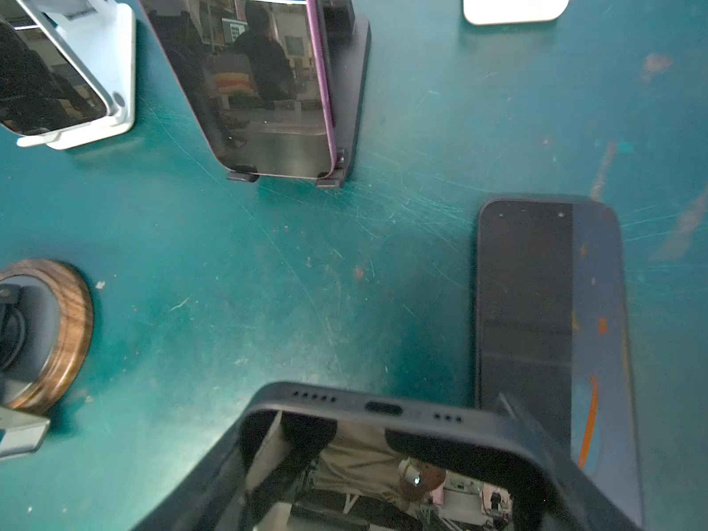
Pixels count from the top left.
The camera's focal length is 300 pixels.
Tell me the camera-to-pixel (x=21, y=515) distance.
~18.7 centimetres
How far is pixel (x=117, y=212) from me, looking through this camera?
~21.3 centimetres
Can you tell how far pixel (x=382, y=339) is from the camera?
~16.7 centimetres
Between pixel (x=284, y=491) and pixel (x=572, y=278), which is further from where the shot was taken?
pixel (x=572, y=278)
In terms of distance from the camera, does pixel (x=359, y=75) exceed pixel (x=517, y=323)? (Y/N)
Y
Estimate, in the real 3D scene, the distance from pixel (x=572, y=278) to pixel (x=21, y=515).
~32.1 centimetres
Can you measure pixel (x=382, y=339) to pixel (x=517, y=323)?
~7.1 centimetres
